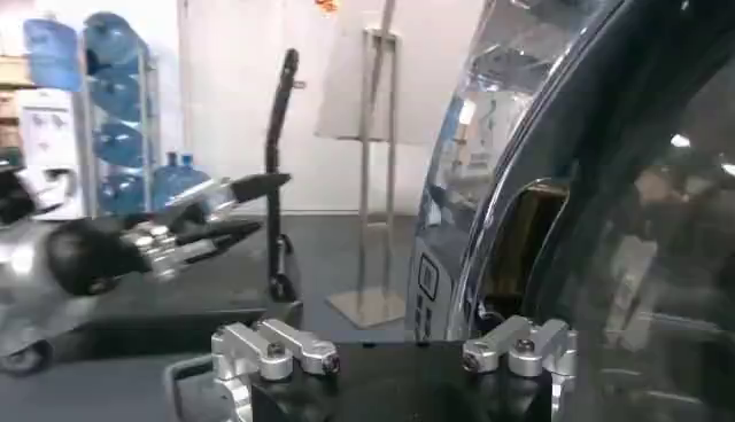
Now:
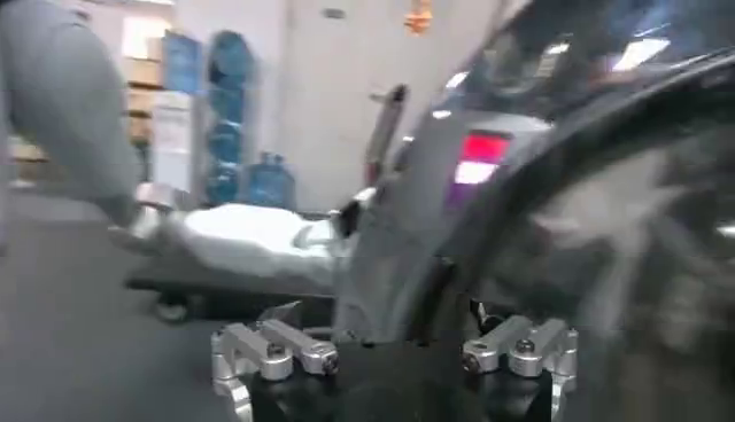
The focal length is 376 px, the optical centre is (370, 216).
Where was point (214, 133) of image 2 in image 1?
[103, 135]
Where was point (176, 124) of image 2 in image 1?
[52, 127]
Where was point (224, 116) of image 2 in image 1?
[114, 114]
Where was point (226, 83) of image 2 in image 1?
[113, 75]
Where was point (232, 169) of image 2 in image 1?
[132, 174]
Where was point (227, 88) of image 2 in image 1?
[115, 82]
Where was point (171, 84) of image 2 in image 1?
[40, 79]
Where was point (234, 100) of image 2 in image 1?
[126, 95]
